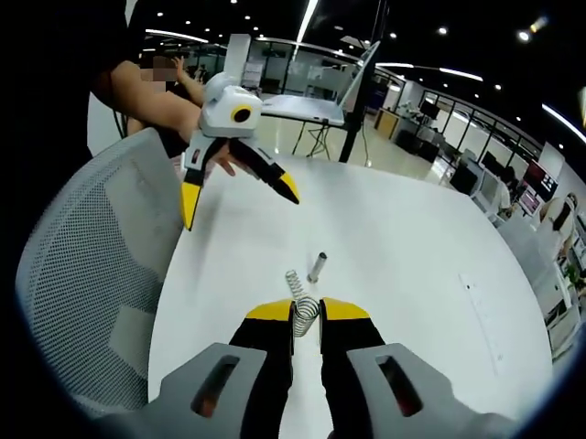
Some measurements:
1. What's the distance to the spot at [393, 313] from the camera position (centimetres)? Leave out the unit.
24.7
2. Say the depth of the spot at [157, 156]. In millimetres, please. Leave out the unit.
250
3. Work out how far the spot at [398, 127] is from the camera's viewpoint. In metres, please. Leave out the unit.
4.063
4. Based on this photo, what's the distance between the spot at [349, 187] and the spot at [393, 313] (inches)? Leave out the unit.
13.8
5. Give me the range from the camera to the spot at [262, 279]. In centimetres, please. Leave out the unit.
25.8
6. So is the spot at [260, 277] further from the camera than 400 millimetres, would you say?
no
